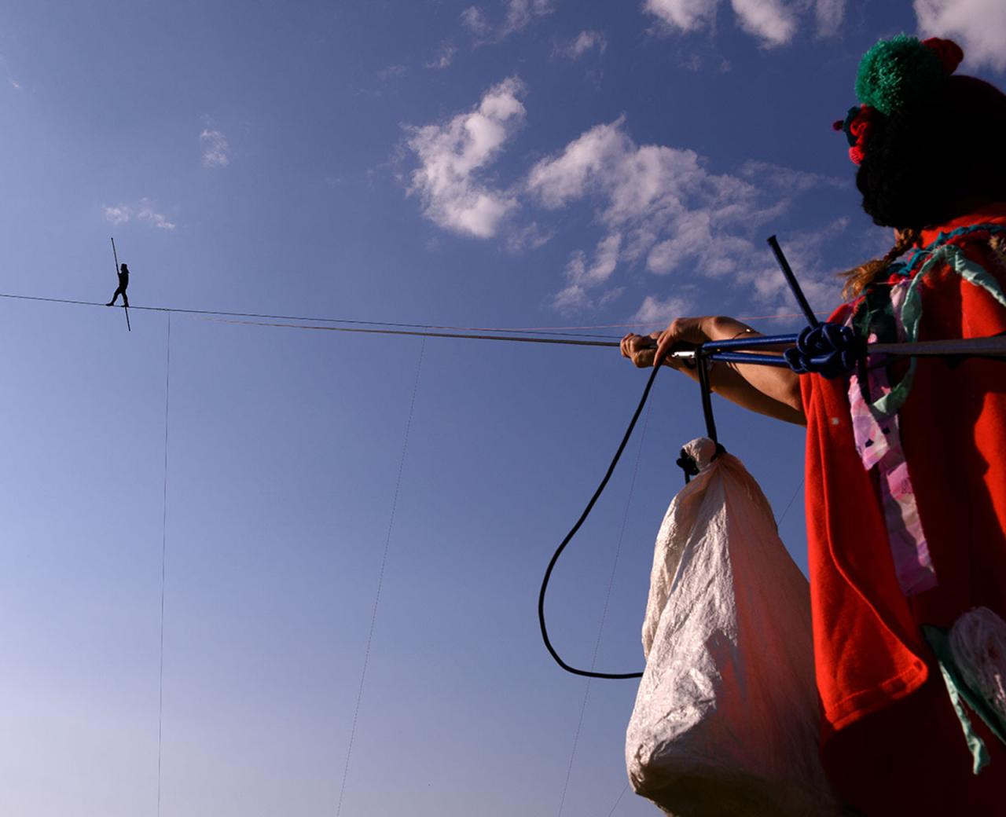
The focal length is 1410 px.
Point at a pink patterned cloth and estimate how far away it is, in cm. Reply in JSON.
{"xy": [891, 472], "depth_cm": 206.2}
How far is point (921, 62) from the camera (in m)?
2.260
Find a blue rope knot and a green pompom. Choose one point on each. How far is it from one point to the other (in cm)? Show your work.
Blue rope knot: pixel (825, 350), depth ~ 215.0 cm
Green pompom: pixel (898, 75), depth ~ 225.7 cm
Difference across the image ~ 46.9 cm
Depth difference = 225.7 - 215.0 = 10.7 cm
Total distance = sqrt(difference across the image**2 + depth difference**2) = sqrt(46.9**2 + 10.7**2) = 48.1 cm
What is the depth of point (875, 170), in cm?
231.0
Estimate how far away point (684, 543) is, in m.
2.305
